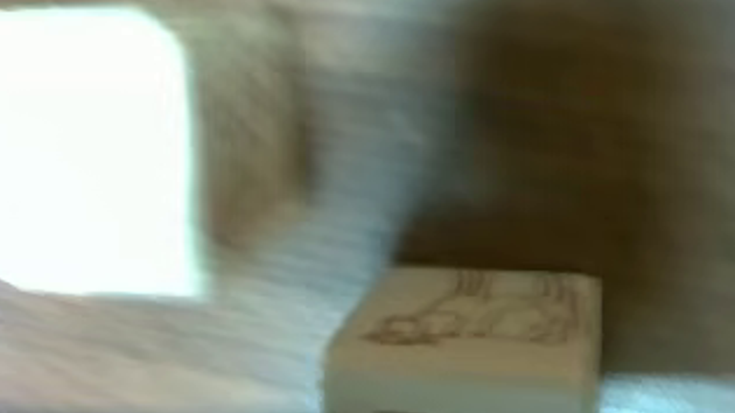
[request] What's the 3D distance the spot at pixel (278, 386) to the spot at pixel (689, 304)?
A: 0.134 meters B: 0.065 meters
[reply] B: 0.065 meters
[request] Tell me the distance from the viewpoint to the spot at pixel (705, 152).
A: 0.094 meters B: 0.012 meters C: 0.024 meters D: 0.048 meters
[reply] A: 0.094 meters
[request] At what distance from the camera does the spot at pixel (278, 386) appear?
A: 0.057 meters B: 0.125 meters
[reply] B: 0.125 meters
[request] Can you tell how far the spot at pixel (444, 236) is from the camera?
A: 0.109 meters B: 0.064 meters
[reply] A: 0.109 meters
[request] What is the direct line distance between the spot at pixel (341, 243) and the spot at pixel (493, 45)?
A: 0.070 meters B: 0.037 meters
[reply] B: 0.037 meters
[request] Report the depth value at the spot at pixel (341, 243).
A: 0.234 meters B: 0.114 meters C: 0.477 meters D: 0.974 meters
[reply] B: 0.114 meters
